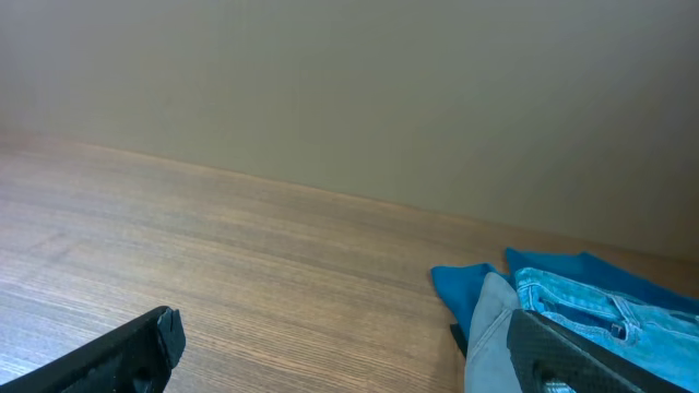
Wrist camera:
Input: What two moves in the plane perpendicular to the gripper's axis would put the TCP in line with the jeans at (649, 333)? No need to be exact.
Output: 29cm to the right and 19cm down
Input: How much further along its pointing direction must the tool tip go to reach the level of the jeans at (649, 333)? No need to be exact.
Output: 19cm
